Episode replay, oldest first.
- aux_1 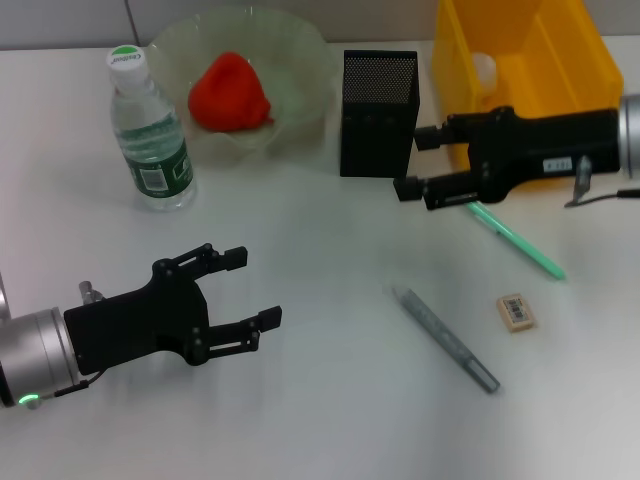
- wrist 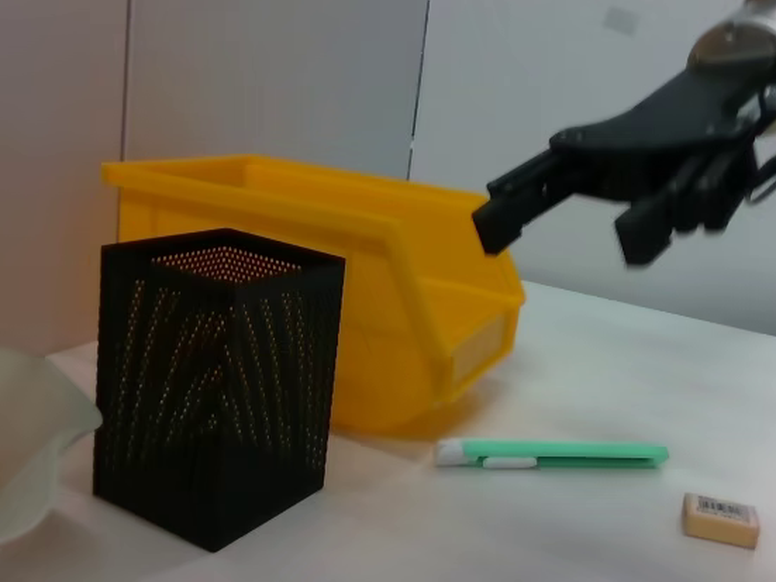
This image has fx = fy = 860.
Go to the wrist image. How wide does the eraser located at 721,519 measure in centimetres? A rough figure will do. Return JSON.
{"value_cm": 2}
